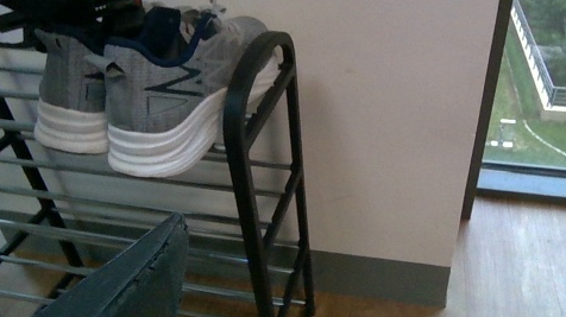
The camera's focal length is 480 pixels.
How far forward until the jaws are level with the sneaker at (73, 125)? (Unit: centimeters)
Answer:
27.2
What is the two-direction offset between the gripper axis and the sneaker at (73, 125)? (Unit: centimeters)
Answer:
left: 24.3, down: 13.2
